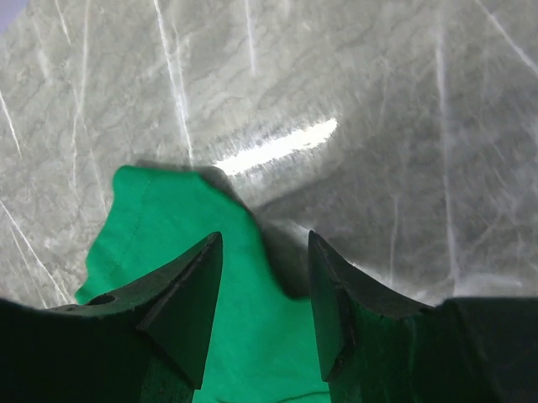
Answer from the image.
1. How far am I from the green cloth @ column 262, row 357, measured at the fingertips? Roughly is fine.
roughly 0.08 metres
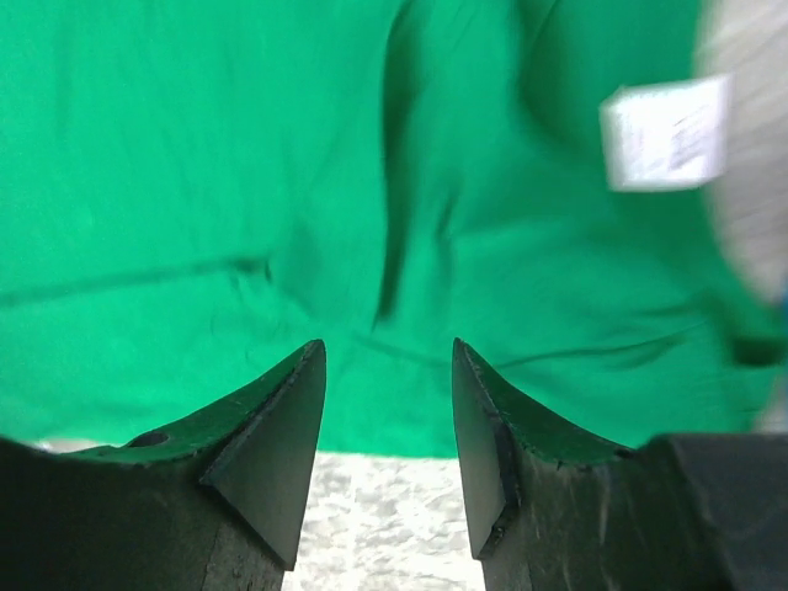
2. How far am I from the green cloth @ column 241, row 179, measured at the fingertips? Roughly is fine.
roughly 0.12 metres
